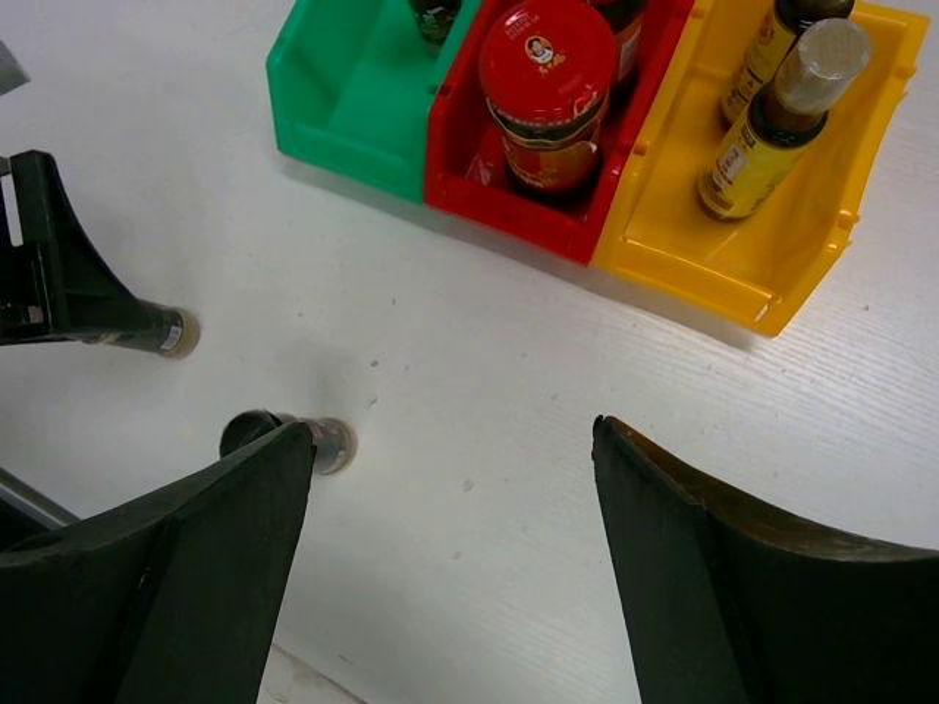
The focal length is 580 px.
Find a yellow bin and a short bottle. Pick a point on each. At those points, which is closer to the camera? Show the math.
Yellow bin: pixel (650, 216), depth ≈ 38.8 cm
Short bottle: pixel (787, 116), depth ≈ 26.4 cm
Comparison: 26.4 < 38.8
Answer: short bottle
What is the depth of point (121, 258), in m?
0.47
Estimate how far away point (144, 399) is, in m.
0.45
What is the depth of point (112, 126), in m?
0.49
